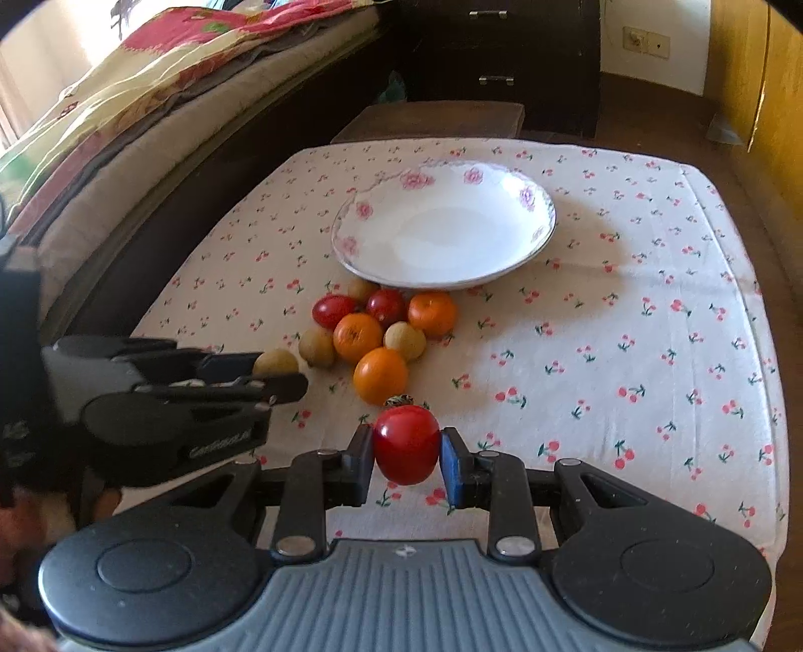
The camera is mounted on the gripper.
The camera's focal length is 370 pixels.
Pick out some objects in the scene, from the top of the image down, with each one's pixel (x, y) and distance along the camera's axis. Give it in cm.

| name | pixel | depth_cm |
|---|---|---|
| black drawer cabinet | [543, 55] | 67.6 |
| brown wooden stool | [490, 119] | 45.8 |
| white floral plate | [451, 224] | 32.0 |
| bed | [109, 246] | 31.8 |
| orange tangerine | [356, 335] | 24.0 |
| orange tangerine | [382, 374] | 21.8 |

